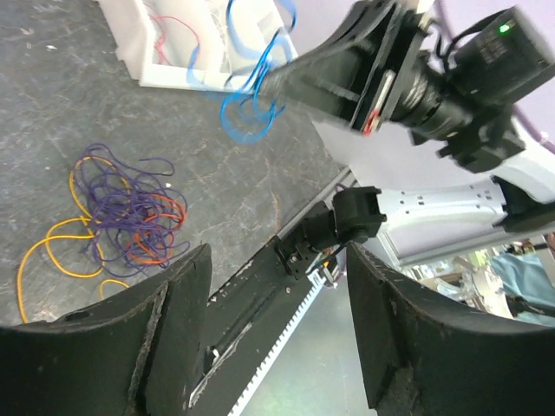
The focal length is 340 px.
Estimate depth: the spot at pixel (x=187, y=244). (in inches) 17.1 in
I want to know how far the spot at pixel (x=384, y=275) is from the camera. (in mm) 105 mm
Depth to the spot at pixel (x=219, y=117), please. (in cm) 56.7 cm
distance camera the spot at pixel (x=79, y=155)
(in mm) 370 mm
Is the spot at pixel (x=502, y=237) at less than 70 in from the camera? Yes
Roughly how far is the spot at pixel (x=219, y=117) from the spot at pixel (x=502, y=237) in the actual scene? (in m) 0.656 m
